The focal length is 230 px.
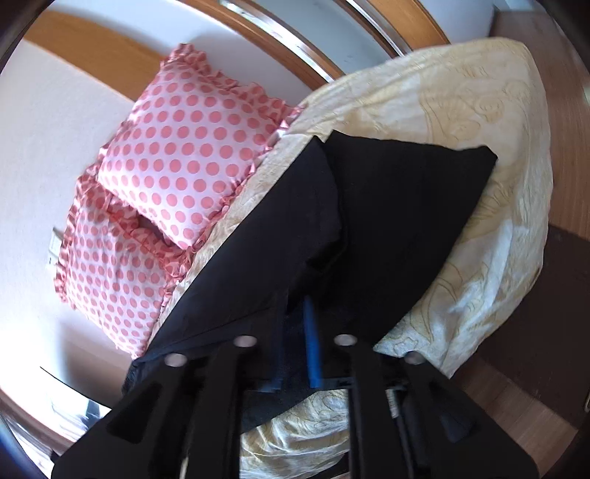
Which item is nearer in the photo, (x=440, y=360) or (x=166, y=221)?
(x=440, y=360)

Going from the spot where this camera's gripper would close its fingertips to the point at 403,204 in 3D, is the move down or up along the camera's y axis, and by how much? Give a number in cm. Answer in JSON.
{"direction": "up", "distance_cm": 5.6}

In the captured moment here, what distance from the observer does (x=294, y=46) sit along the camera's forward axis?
5.685 feet

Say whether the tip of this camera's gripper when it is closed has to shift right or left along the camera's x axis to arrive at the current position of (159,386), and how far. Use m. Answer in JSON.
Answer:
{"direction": "left", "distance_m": 0.044}

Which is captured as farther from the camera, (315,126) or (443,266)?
(315,126)

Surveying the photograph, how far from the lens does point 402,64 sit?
8.03 inches

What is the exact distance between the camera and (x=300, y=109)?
1.406 ft

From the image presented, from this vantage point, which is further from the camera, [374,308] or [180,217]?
[180,217]

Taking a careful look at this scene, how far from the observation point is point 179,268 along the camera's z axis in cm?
49.2

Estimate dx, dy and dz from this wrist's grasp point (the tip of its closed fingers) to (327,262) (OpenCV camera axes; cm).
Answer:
(1.8, -2.3, 0.5)

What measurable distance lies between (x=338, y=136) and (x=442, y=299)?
17.6 centimetres

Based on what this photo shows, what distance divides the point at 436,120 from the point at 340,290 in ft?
0.454

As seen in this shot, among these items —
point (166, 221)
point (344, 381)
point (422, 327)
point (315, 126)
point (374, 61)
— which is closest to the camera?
point (344, 381)

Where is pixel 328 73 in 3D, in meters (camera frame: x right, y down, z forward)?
(0.353, -1.756, 1.927)

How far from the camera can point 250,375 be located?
63 mm

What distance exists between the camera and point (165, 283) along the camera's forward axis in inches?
20.03

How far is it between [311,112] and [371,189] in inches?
11.98

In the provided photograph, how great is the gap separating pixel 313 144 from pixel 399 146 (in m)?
0.098

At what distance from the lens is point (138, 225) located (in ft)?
1.764

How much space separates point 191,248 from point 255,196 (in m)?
0.249

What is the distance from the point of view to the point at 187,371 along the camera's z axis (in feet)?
0.197

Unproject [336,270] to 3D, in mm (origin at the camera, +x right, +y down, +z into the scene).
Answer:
(24, 18, 127)

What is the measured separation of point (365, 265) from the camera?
11.5cm

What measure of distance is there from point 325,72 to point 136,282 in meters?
2.494

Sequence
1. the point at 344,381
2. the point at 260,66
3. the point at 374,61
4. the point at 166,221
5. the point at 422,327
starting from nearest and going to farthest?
1. the point at 344,381
2. the point at 422,327
3. the point at 166,221
4. the point at 260,66
5. the point at 374,61

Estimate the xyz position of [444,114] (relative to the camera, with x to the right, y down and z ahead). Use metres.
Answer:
(0.109, -0.091, 0.121)

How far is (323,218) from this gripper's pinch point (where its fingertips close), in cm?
6.0
